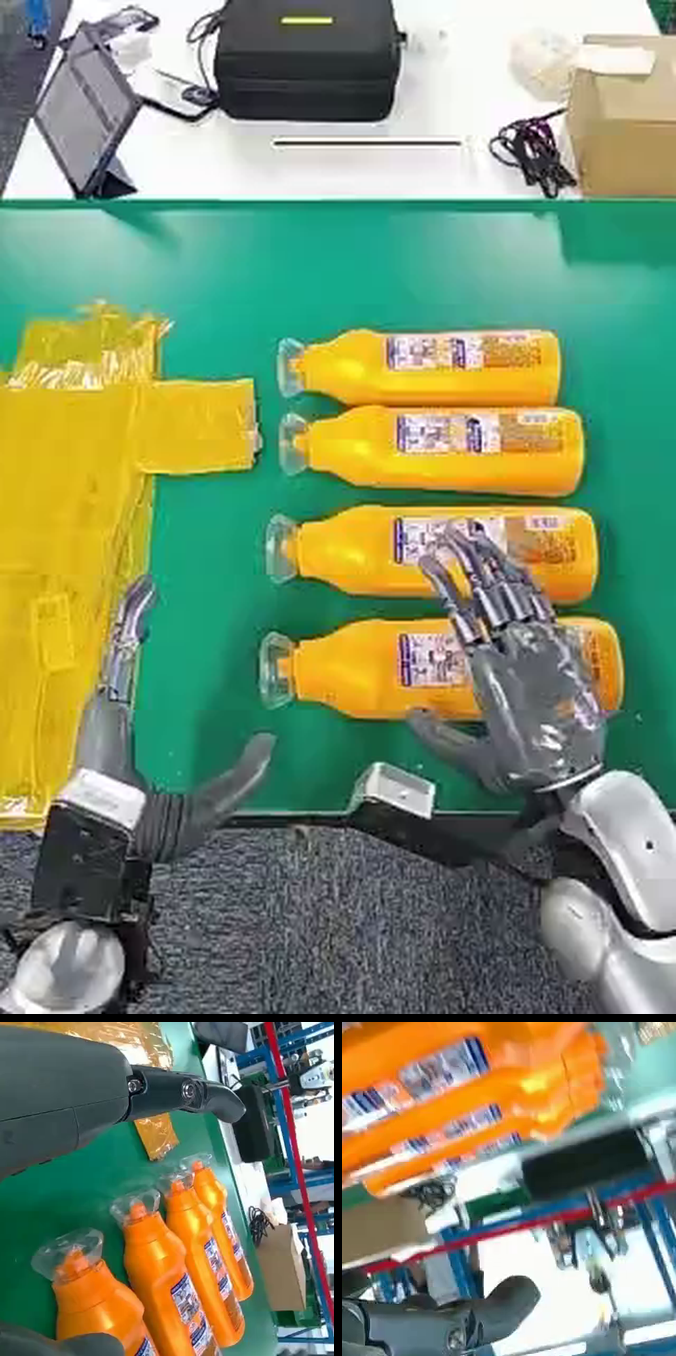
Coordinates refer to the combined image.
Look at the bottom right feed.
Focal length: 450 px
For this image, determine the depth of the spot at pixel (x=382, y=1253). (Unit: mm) 901mm.
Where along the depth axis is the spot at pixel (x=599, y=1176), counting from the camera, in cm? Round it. 103cm.
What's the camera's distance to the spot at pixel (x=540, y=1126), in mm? 475mm.
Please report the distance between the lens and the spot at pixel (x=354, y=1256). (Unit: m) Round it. 0.90m.
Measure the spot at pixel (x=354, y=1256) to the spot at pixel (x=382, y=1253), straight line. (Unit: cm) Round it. 6cm.
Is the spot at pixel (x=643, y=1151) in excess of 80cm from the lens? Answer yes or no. Yes.
